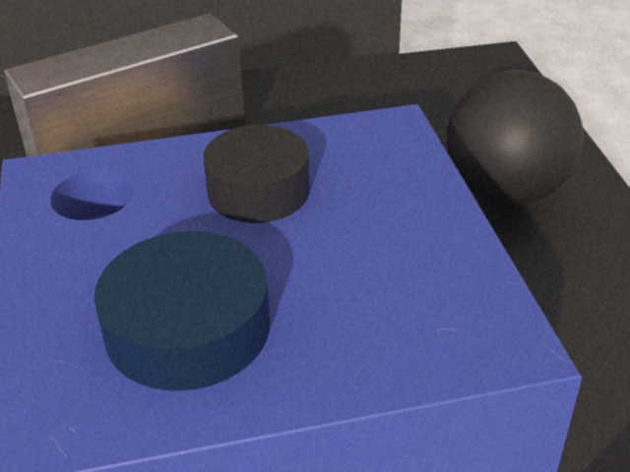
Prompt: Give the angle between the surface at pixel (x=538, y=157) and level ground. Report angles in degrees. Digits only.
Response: 75

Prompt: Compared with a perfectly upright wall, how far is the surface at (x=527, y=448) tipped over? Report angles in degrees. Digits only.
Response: 0

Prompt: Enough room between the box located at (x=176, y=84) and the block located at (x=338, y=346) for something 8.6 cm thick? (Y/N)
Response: N.

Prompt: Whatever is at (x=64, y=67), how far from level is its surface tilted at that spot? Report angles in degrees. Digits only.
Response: 0

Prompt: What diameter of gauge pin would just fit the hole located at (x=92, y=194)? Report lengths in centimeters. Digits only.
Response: 2.7

